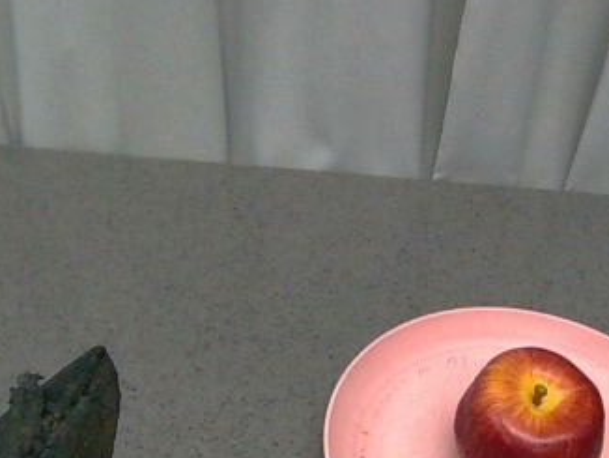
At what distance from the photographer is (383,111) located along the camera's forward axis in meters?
0.689

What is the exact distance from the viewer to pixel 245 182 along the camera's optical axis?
2.327ft

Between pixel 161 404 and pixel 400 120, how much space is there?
35.2 centimetres

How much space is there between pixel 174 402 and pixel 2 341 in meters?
0.140

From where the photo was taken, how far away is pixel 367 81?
2.219 feet

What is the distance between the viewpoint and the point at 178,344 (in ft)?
1.707

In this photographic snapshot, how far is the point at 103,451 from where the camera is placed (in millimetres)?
95

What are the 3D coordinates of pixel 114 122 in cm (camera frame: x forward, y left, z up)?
(74.3, 18.4, 10.4)

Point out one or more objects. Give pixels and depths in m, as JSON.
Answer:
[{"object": "apple", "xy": [531, 427], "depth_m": 0.364}]

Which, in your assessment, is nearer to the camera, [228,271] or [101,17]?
[228,271]

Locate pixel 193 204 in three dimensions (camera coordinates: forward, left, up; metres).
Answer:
(0.676, 0.099, 0.021)

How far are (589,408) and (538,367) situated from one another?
0.033 metres

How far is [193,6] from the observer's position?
0.664 meters

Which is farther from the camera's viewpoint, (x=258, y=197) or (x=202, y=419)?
(x=258, y=197)

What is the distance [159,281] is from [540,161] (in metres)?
0.369

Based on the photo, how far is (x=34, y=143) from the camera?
2.530ft

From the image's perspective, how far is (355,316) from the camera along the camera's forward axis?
54.5cm

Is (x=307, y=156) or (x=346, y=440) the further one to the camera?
(x=307, y=156)
